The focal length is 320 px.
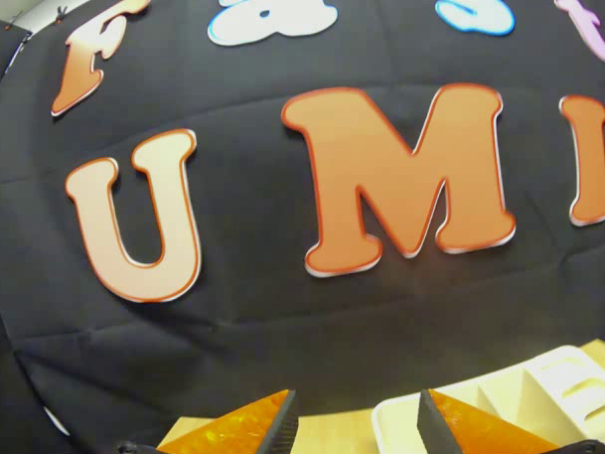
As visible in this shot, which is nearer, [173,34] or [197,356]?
[173,34]

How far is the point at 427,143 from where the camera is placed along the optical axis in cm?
45.1

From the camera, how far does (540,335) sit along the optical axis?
1.681 feet

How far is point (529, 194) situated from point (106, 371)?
987 millimetres

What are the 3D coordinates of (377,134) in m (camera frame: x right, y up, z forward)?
(0.109, 0.161, 0.456)

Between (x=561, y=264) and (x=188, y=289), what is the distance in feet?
2.364

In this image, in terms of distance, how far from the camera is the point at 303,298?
1.703 ft

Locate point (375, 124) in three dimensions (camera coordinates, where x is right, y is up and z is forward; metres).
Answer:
(0.106, 0.179, 0.454)

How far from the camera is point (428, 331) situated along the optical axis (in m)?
0.521

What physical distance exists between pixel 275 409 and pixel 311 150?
16.43 inches

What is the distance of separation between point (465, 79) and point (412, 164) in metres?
0.202

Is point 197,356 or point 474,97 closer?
point 474,97

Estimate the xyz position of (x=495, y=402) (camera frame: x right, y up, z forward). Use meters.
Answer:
(0.260, -0.278, 0.316)

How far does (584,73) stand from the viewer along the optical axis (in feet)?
1.306

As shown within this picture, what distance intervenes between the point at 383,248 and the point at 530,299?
13.45 inches

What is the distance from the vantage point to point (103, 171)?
0.498 m

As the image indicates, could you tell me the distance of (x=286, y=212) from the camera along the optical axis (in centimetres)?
49.2

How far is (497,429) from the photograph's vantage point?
0.248 ft

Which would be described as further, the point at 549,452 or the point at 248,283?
the point at 248,283

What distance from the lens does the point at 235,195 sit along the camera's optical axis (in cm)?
49.4

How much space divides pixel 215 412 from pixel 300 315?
1.260 ft
